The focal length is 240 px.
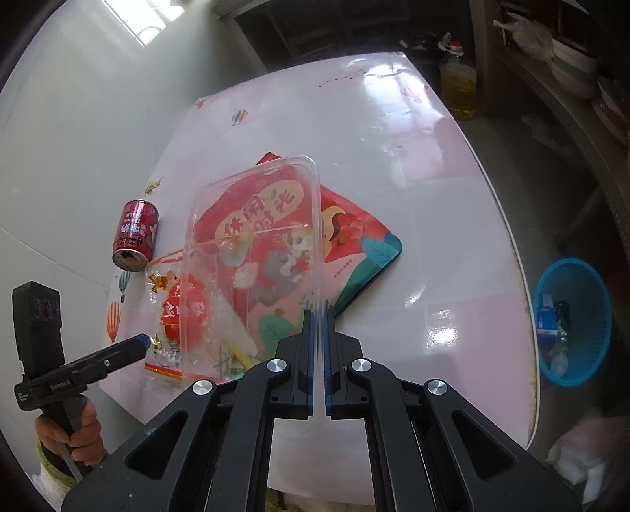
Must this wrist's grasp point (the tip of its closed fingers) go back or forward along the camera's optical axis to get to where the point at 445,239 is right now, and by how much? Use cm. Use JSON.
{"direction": "forward", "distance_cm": 2.6}

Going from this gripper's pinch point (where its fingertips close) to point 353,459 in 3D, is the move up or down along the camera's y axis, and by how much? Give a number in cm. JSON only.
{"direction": "down", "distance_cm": 9.1}

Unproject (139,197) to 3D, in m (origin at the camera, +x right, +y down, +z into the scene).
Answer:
(-0.383, -0.130, 0.390)

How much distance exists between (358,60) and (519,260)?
1.336 ft

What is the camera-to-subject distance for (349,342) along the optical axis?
95mm

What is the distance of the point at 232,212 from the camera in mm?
237

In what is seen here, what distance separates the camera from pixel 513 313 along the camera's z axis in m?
0.118

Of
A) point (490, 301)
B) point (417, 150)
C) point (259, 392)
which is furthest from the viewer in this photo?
point (417, 150)

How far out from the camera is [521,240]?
53.5 cm

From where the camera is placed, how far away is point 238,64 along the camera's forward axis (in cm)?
77.8

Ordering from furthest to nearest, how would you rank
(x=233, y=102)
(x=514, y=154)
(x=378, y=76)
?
(x=514, y=154) > (x=233, y=102) > (x=378, y=76)

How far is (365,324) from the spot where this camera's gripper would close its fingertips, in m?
0.036

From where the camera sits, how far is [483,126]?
2.395ft

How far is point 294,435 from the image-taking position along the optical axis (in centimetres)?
13.3

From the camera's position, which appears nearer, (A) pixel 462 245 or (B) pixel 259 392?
(B) pixel 259 392

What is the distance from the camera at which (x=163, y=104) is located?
47.6cm

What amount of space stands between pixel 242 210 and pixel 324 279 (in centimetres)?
12.3

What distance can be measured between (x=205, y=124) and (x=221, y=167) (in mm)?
210

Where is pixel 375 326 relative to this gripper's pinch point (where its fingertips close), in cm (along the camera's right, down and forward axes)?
(3.3, 0.6, 2.0)

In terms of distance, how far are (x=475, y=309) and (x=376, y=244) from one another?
80 mm

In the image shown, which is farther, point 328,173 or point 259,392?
point 328,173

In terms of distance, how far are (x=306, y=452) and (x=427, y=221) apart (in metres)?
0.185

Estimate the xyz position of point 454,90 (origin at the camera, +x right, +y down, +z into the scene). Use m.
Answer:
(0.531, -0.679, 0.694)

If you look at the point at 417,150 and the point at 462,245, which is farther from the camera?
the point at 417,150

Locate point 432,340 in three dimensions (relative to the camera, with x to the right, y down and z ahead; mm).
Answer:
(67, 50, 133)

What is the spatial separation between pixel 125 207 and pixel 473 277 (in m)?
0.421

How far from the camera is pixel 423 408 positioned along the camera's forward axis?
6.2 cm
